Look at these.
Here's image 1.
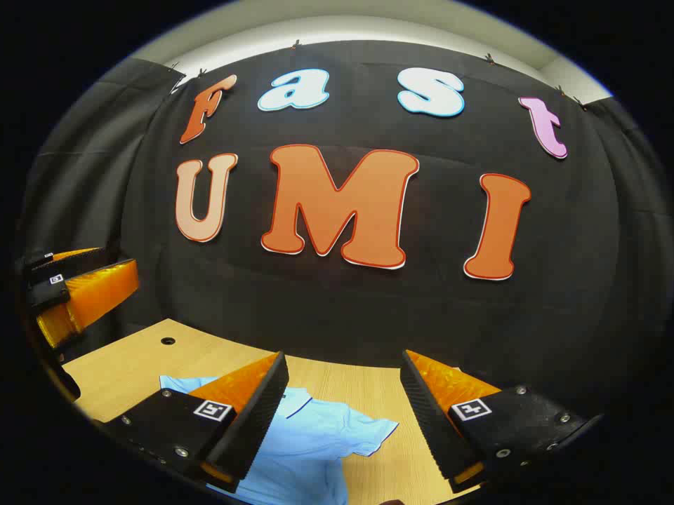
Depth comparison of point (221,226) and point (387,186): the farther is point (221,226).
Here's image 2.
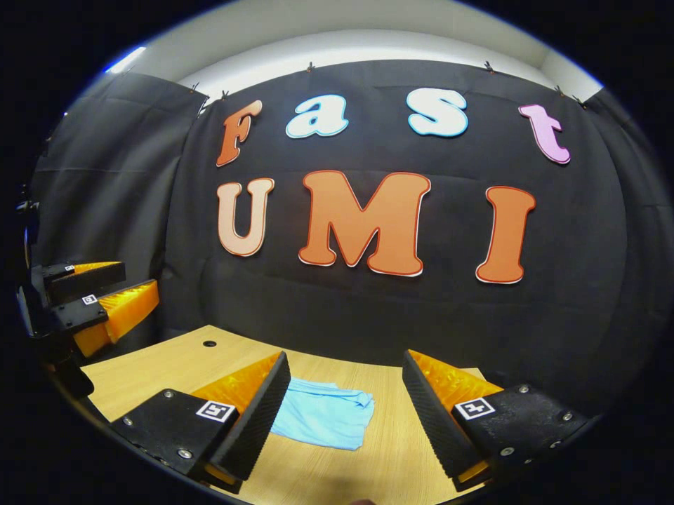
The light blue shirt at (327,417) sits 36.1 cm from the camera.
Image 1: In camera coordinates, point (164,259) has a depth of 62.6 cm.
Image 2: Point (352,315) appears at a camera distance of 64.2 cm.
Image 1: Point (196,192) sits 59.7 cm from the camera.
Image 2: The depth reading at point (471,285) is 53.5 cm.
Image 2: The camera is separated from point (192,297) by 77.7 cm.
